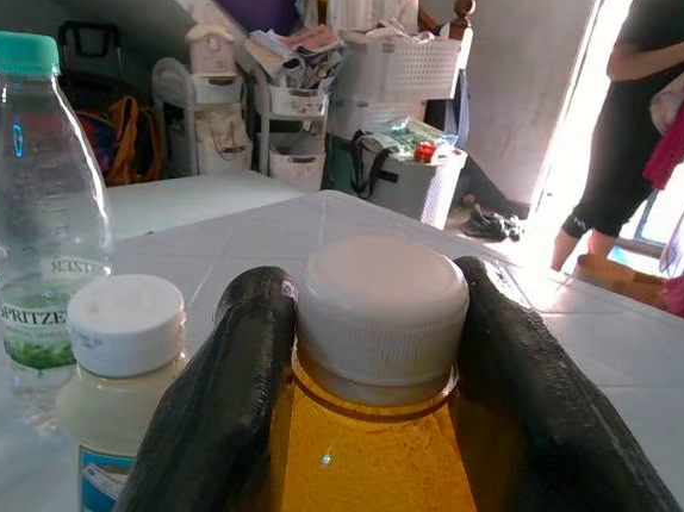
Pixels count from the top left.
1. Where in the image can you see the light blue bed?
not found
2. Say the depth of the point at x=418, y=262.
roughly 8.4 cm
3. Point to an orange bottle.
x=381, y=455
